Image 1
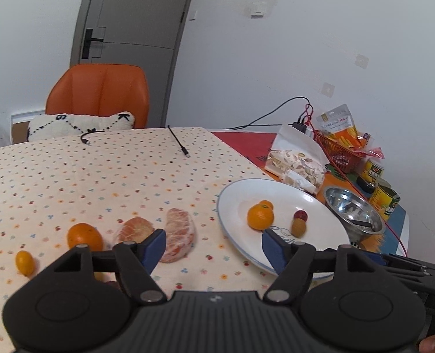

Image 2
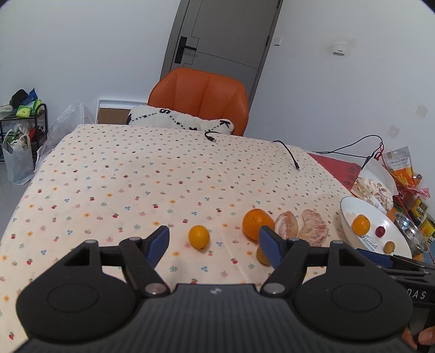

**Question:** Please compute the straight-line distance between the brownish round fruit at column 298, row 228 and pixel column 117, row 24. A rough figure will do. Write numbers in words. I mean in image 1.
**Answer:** one hundred seventy-three centimetres

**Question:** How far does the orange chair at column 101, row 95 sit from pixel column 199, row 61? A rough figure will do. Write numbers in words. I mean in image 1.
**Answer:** eighty-six centimetres

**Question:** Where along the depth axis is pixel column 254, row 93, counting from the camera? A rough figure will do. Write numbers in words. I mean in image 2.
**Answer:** one hundred seventy-nine centimetres

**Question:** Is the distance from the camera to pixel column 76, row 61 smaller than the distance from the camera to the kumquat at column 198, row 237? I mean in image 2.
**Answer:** no

